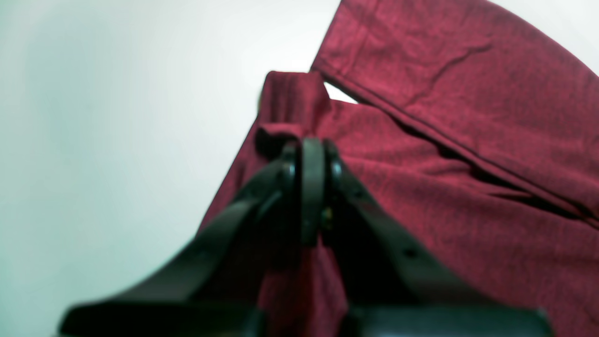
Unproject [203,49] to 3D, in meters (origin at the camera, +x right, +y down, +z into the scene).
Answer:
(-0.059, -0.072, 0.150)

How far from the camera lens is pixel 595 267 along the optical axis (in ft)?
0.458

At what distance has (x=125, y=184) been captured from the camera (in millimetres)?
130

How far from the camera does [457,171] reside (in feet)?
0.488

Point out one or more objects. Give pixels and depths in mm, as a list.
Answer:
- fabric (290,105): 137 mm

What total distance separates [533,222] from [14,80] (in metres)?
0.298

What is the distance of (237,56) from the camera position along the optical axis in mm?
151

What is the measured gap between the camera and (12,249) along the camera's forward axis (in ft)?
0.388

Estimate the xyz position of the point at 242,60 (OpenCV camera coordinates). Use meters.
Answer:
(-0.037, -0.066, 0.150)

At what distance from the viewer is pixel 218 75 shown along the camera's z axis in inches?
5.79

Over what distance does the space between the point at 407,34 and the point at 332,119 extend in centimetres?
7.6

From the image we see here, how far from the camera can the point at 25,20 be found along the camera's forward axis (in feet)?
0.466

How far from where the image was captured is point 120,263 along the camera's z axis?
0.399 ft

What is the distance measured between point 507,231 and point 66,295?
0.227 m

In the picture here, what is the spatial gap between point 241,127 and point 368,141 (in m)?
0.073
